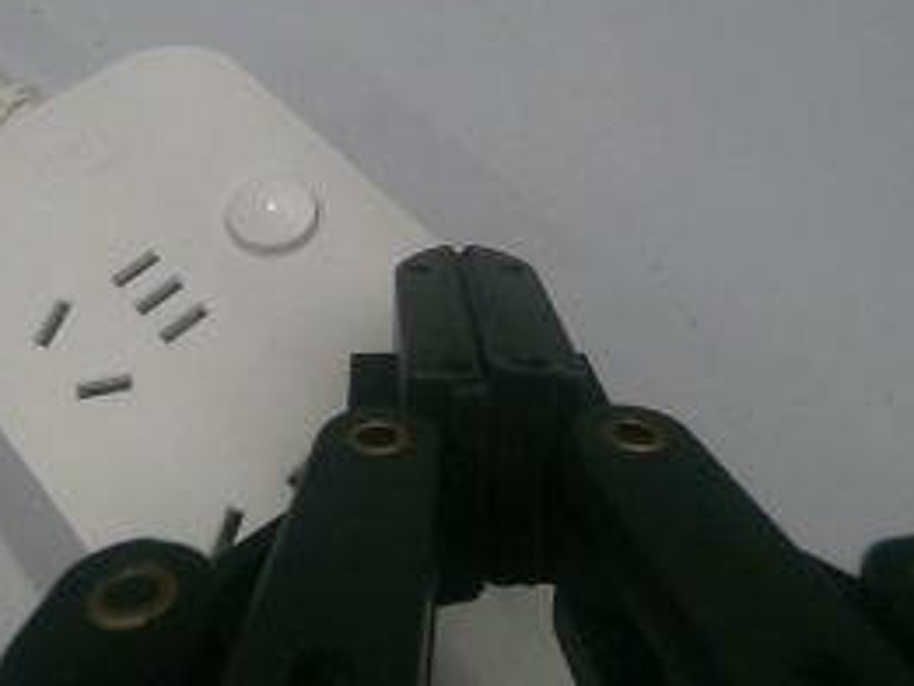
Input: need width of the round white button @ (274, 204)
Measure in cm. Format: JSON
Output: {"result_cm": 1.4}
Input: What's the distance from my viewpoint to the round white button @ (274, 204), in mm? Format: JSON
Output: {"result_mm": 122}
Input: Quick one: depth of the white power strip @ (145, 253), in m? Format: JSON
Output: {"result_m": 0.119}
